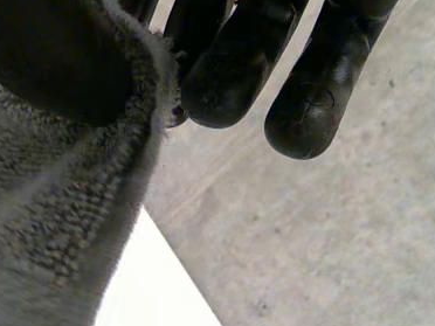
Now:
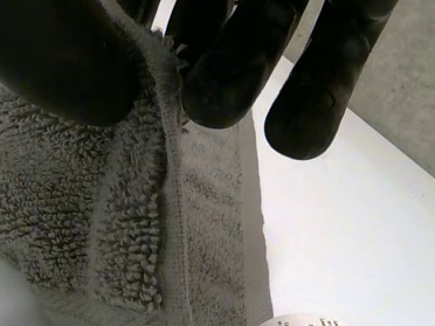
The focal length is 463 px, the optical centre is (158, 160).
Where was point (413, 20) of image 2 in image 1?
[237, 208]
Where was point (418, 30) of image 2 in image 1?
[239, 217]
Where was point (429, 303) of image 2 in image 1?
out of view
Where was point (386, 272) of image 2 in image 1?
out of view
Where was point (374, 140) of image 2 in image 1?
[187, 302]
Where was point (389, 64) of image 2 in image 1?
[216, 238]
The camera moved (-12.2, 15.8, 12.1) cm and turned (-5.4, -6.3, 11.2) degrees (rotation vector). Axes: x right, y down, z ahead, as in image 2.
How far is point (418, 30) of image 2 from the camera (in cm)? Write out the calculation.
In image 1: (239, 217)
Lens distortion: small
Without the rotation = (239, 217) rotated by (5.4, 6.3, -11.2) degrees = (297, 152)
Disparity in y = 152 - 30 = 122 px
Pixels from centre = 152 - 160 = -8 px
Depth = (focal length * move down - pixels from centre * move ahead) / disparity = (463 * 15.8 - (-8) * 12.1) / 122 = (7315.4 - (-96.8)) / 122 = 7412.2 / 122 = 60.8 cm
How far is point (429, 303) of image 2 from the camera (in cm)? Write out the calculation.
In image 1: out of view, so can't triangulate
Depth by eye ≈ 33.0 cm
